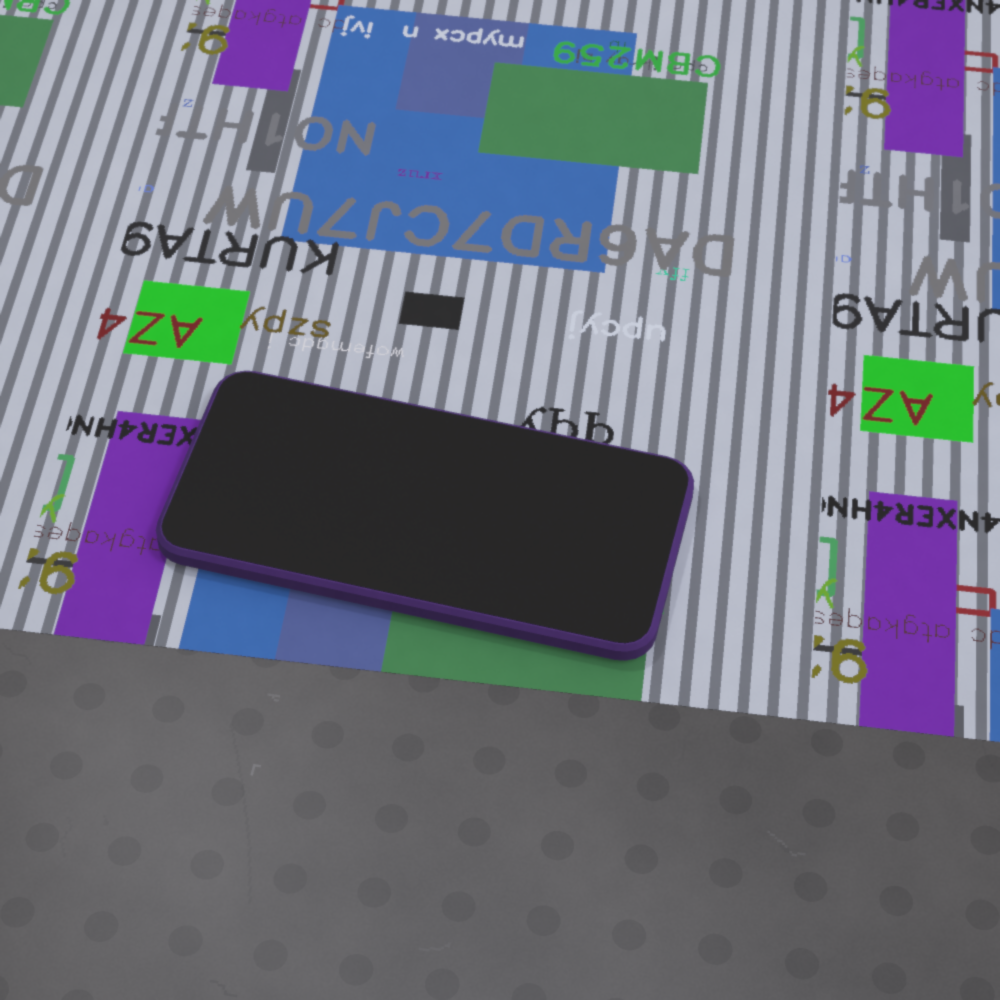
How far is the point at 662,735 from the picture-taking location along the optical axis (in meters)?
0.719

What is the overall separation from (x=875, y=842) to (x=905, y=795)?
1.9cm

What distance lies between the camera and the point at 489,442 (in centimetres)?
77.5

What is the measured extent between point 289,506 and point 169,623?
0.053 metres

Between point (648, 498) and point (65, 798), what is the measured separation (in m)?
0.203

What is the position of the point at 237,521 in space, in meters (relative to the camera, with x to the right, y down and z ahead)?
(-0.082, 0.007, 0.754)

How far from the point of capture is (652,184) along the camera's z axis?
85.7 cm

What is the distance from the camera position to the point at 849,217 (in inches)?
33.39

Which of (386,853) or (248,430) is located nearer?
(386,853)

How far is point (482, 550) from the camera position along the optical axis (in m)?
0.749

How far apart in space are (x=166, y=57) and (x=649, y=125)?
18.0 cm

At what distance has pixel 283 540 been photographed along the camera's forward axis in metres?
0.750

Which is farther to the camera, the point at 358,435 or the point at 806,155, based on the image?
the point at 806,155

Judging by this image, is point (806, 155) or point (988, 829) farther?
point (806, 155)

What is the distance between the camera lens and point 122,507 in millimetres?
768

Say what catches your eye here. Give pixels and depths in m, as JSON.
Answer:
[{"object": "phone", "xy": [430, 514], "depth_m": 0.757}]

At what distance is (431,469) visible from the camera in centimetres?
76.8

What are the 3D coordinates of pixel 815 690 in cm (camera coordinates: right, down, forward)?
(9.5, 5.7, 72.9)
